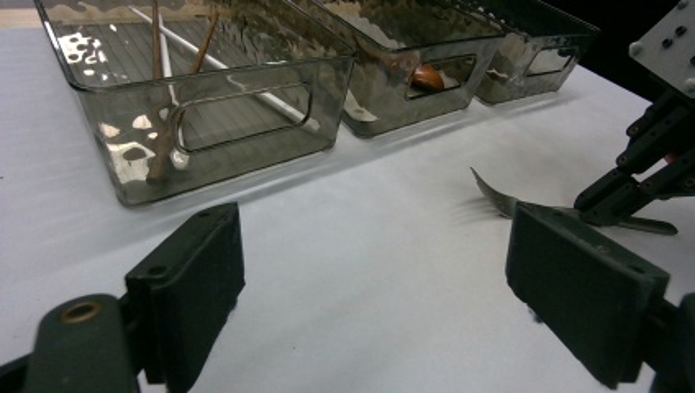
Of the fork seen at column 494, row 195 and the point at column 500, row 58, the one farther from the camera is the point at column 500, row 58.
The photo places the point at column 484, row 187 at a depth of 27.3 cm.
Between the point at column 259, row 203 and the point at column 471, row 187, the one that lies farther from the camera is the point at column 471, row 187.
